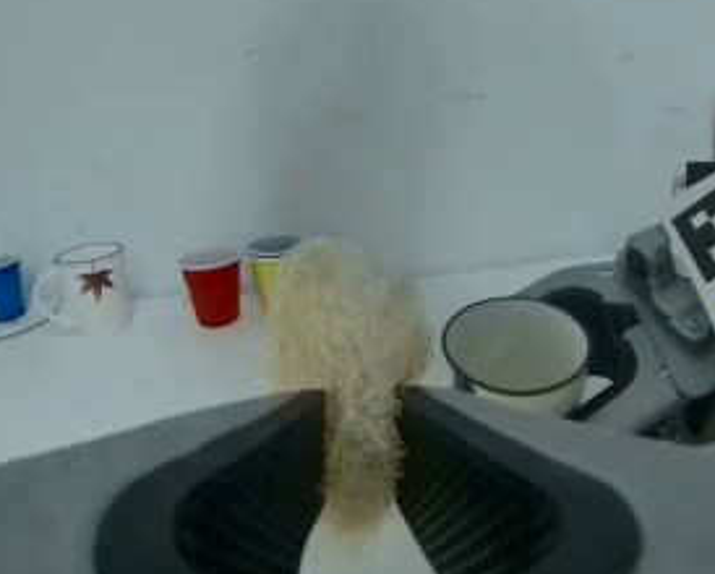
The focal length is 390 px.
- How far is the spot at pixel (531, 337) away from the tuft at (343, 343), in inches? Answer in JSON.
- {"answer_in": 5.4}
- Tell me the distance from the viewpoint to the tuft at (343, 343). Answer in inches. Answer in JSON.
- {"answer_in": 4.9}
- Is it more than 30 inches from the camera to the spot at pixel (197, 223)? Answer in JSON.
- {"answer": false}
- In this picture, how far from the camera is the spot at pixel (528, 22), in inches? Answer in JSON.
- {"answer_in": 17.4}
